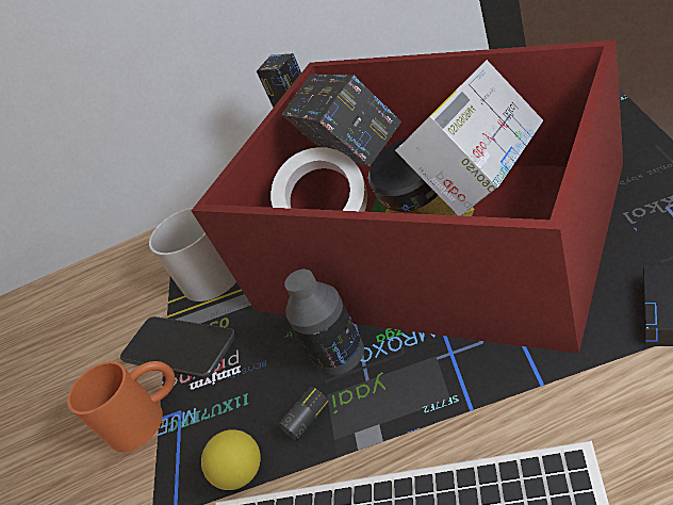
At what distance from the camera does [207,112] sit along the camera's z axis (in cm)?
118.5

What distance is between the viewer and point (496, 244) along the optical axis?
575mm

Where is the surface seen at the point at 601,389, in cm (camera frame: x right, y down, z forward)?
(24.8, 12.8, 60.3)

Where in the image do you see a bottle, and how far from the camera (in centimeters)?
(323,324), 67.2 centimeters

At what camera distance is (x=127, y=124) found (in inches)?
45.81

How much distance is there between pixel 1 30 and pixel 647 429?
1.026m

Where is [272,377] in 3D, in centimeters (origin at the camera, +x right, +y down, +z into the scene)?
(-7.2, 14.1, 75.5)

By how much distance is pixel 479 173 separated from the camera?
24.76 inches

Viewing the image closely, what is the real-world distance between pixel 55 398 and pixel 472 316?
1.750 ft

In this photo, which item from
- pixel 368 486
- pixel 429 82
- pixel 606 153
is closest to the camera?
pixel 368 486

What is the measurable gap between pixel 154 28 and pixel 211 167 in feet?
0.875

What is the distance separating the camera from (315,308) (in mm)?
668

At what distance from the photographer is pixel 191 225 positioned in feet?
3.006

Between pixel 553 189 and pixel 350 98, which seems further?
pixel 553 189

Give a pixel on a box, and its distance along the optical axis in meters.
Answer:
(472, 140), 0.642 meters

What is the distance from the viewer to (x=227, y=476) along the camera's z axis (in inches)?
24.87

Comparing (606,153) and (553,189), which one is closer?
(606,153)

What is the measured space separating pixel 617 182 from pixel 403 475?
439mm

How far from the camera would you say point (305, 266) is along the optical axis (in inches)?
28.59
